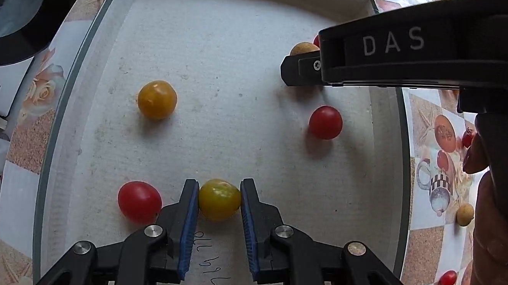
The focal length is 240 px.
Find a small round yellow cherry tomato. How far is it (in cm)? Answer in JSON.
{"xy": [219, 199], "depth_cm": 11.1}
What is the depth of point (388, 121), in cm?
14.1
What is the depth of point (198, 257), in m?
0.119
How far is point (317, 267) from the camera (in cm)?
5.7
